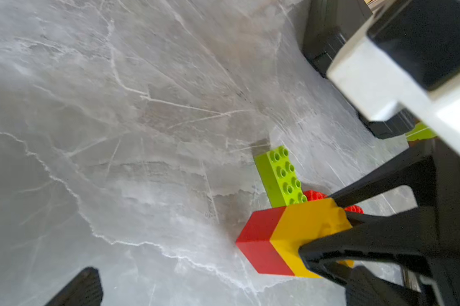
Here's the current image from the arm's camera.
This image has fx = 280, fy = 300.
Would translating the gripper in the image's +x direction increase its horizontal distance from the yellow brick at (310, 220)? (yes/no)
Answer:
no
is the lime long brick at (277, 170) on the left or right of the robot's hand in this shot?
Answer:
right
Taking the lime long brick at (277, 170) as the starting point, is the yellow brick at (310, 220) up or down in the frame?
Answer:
down
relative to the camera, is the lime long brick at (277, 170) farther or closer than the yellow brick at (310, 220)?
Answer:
farther
